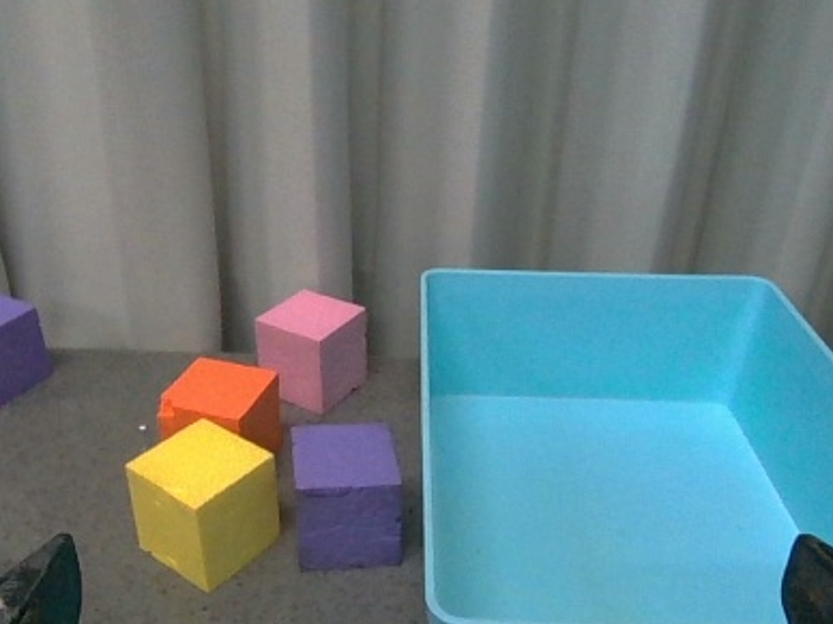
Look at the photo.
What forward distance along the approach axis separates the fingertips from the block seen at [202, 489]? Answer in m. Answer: The block seen at [202, 489] is 0.285 m ahead.
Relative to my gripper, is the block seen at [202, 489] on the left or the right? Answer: Left, as far as I can tell.
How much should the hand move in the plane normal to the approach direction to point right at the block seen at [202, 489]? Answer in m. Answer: You'd move 0.084 m left and 0.215 m down.
